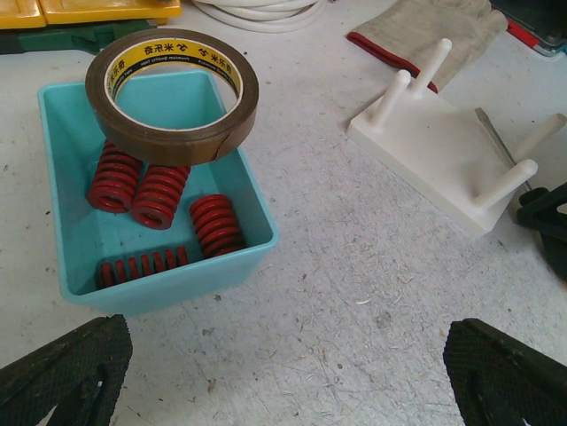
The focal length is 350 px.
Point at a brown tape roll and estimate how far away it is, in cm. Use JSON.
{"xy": [151, 48], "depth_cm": 22.2}
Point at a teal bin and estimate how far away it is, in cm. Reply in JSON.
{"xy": [93, 237], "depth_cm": 22.4}
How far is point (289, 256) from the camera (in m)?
0.265
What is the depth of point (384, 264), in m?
0.278
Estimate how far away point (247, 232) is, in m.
0.231
